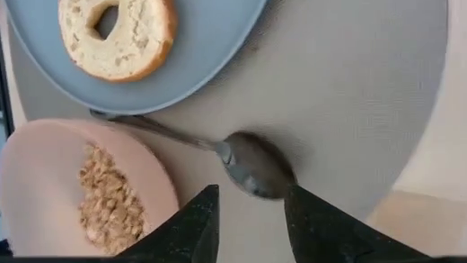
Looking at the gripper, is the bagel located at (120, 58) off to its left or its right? left
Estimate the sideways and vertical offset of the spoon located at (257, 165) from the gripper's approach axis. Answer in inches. right by 0.3 inches and down by 0.9 inches
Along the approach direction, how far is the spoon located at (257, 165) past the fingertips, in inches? 3.1 inches
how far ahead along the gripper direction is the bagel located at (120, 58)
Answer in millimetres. 125 millimetres
